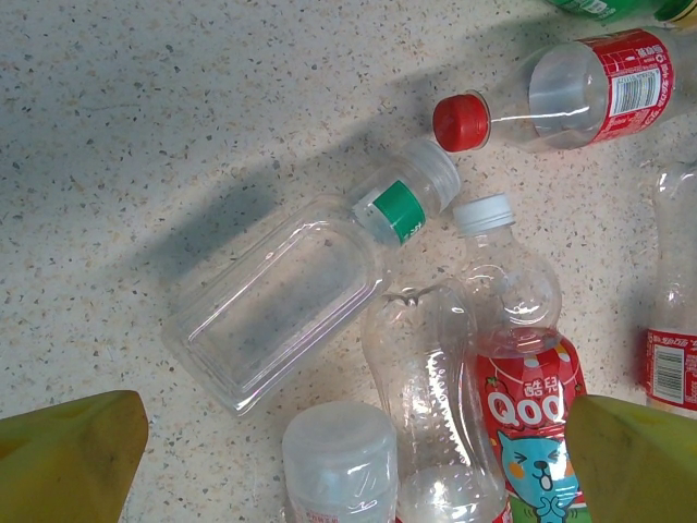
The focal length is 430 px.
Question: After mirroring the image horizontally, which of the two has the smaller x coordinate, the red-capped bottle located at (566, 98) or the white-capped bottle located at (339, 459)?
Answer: the red-capped bottle

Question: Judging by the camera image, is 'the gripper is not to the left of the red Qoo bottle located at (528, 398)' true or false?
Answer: false

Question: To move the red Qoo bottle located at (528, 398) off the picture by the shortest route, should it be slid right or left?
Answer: right

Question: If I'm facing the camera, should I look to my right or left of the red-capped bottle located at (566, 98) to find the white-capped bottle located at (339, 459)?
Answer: right

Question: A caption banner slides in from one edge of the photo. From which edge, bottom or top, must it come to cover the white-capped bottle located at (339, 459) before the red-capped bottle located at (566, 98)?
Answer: bottom

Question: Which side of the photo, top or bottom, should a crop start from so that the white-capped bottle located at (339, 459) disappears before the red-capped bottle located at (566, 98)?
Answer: bottom

